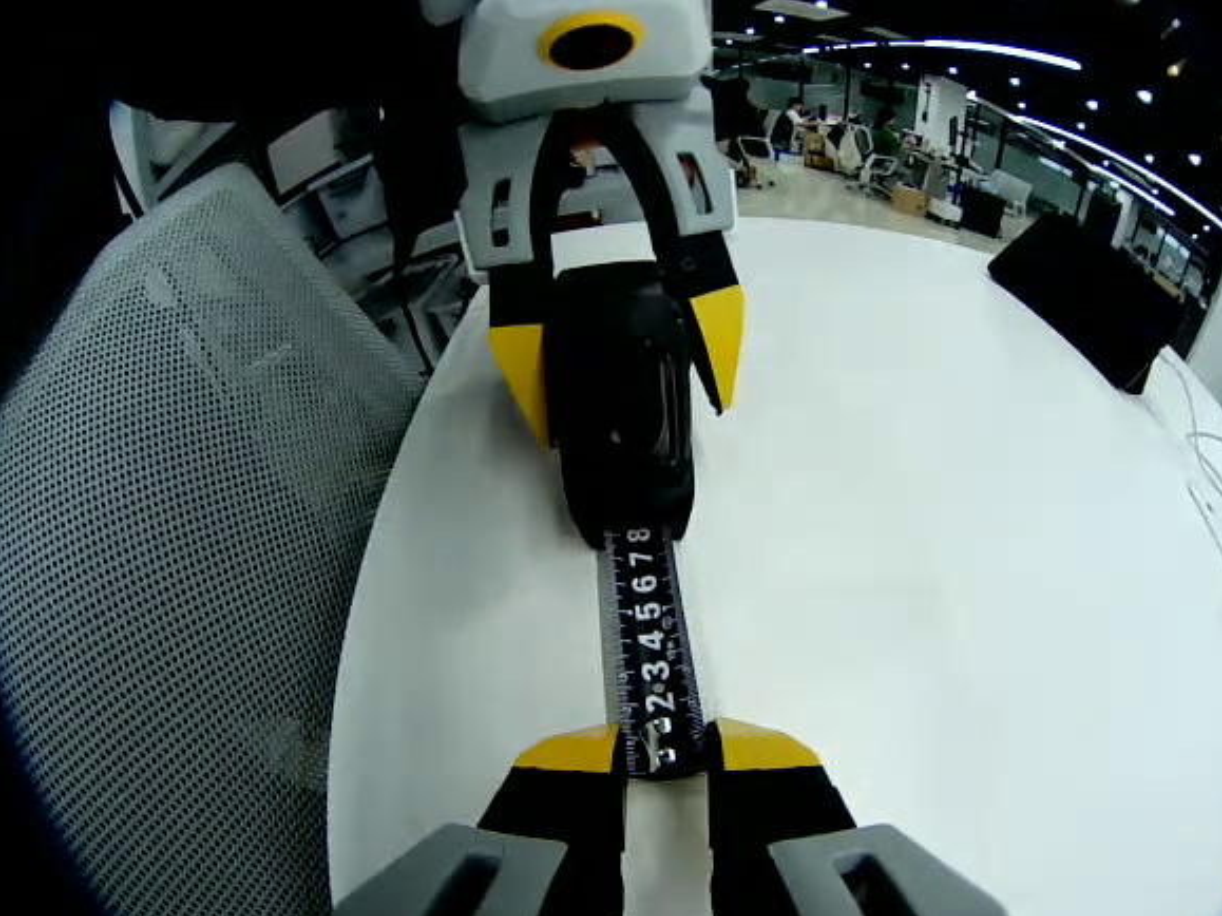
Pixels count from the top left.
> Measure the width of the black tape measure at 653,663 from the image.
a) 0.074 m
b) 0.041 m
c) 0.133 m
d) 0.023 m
d
